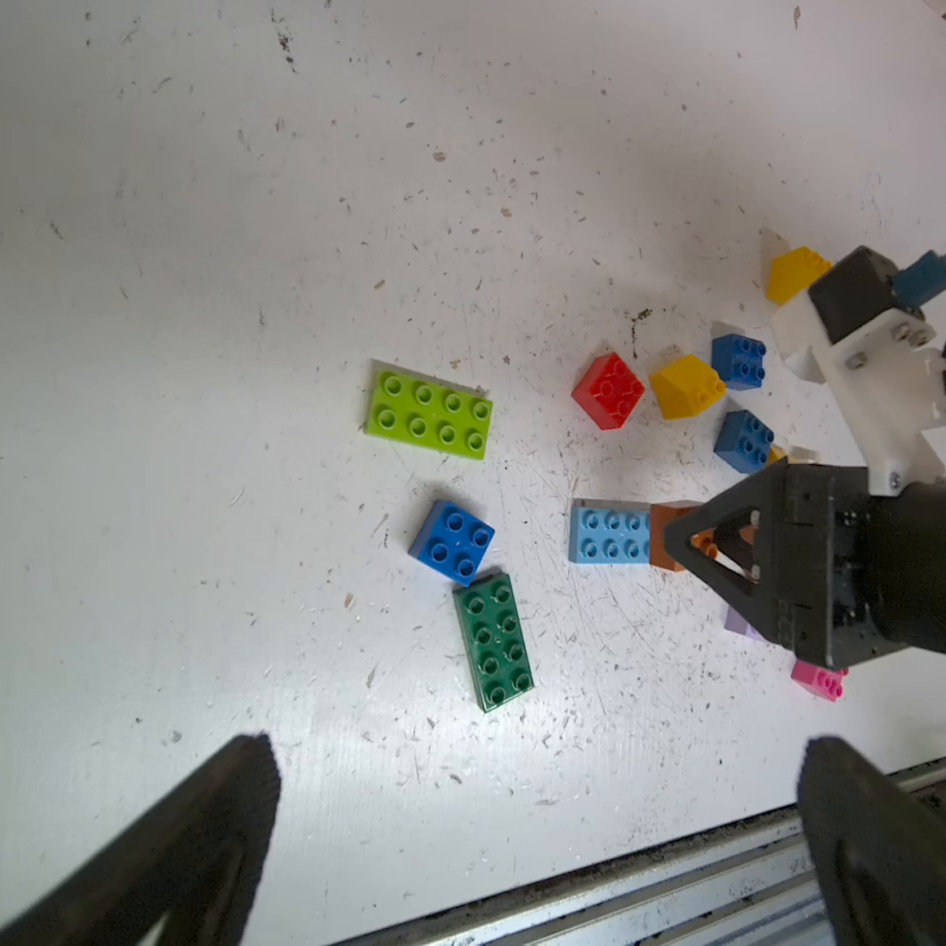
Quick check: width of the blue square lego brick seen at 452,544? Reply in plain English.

The span of the blue square lego brick seen at 452,544 from edge to edge is 3.5 cm.

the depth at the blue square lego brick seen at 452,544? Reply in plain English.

The blue square lego brick seen at 452,544 appears at a camera distance of 27.8 cm.

